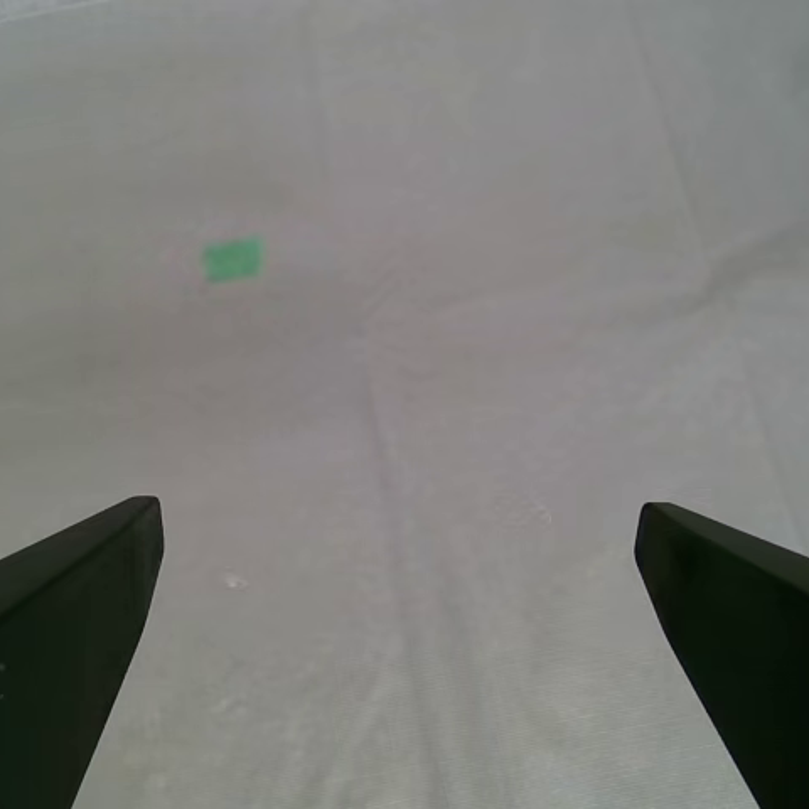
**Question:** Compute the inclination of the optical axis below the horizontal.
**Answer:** 74 degrees

